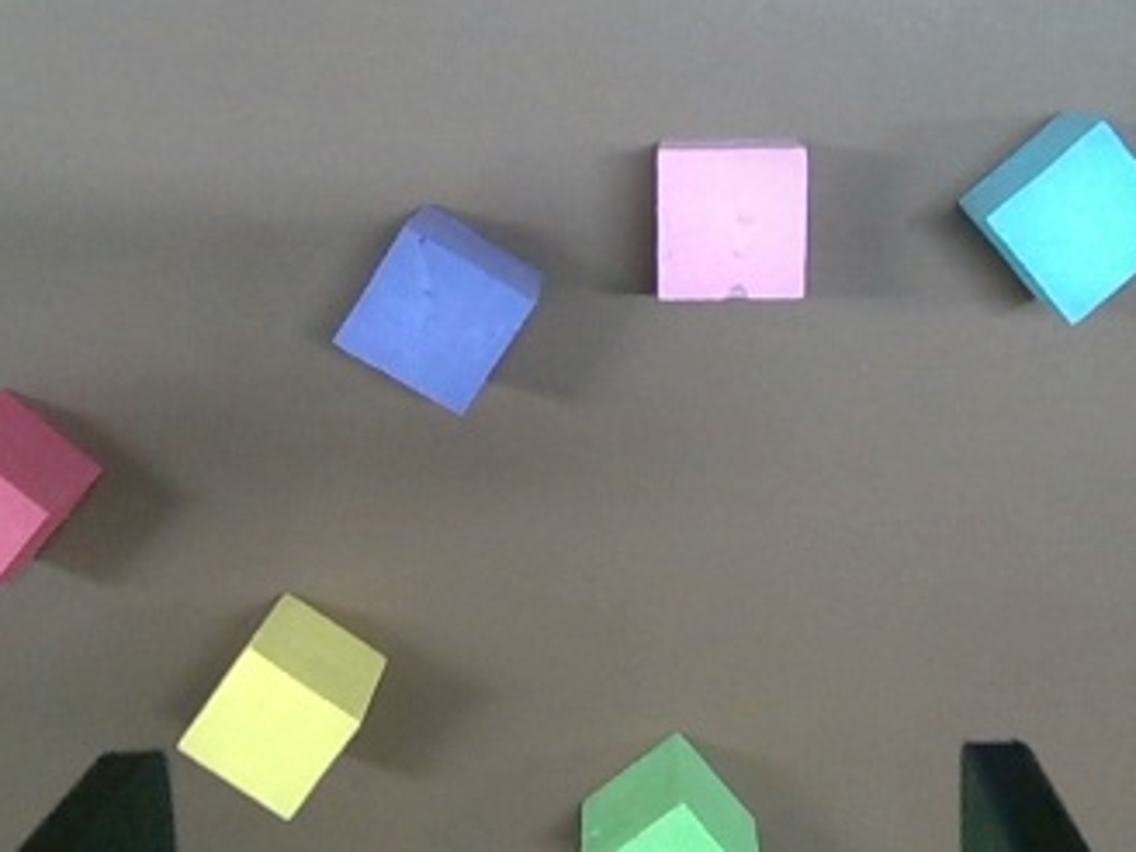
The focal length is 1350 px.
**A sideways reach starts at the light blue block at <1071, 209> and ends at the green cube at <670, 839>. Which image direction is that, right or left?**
left

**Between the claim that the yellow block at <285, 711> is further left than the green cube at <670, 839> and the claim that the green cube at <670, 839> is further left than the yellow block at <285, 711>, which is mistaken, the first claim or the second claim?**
the second claim

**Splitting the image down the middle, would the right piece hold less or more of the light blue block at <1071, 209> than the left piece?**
more

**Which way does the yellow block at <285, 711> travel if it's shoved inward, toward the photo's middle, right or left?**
right

